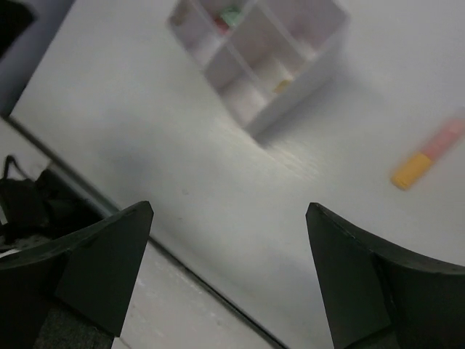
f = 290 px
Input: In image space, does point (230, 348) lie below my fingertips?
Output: yes
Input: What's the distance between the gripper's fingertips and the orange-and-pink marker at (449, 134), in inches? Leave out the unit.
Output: 13.1
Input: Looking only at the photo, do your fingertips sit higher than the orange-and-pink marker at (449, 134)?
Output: no
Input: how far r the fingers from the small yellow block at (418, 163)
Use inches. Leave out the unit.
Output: 11.6
